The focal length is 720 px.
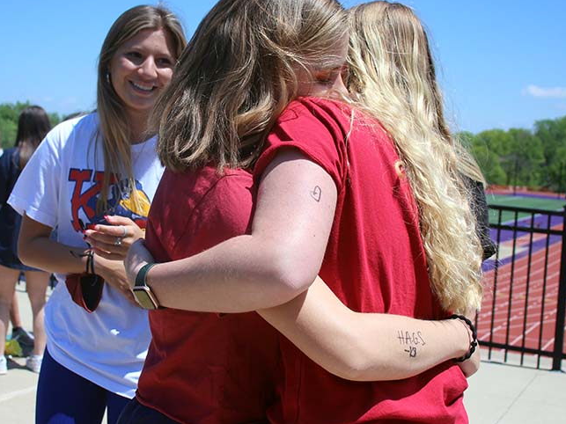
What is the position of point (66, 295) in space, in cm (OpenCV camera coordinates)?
(-76, 29, 248)

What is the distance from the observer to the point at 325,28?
1349 mm

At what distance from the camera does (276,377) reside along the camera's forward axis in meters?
1.40

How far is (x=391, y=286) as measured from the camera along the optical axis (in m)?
1.31

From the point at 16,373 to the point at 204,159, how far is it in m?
4.74

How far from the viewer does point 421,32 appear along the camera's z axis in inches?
66.5

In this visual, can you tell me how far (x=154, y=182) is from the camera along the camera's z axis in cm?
256

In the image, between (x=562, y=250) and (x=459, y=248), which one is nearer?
(x=459, y=248)

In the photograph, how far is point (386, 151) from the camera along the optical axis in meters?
1.32

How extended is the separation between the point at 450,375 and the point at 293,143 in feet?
1.90

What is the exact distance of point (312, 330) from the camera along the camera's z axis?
3.99ft

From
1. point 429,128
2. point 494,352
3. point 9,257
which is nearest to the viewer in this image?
point 429,128

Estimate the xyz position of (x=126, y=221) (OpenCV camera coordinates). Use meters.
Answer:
(-0.46, 0.03, 2.10)

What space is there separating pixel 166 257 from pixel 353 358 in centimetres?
41

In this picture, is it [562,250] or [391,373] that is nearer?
[391,373]

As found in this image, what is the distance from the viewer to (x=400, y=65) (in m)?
1.61

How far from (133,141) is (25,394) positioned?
122 inches

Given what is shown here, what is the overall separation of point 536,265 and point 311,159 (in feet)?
114

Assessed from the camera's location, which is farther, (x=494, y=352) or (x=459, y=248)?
(x=494, y=352)

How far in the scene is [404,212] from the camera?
52.4 inches

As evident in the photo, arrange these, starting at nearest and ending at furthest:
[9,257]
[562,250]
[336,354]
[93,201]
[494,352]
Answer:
[336,354] → [93,201] → [9,257] → [562,250] → [494,352]

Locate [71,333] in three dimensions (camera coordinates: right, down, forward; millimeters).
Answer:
(-694, 401, 2332)

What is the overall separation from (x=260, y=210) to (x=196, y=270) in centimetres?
15
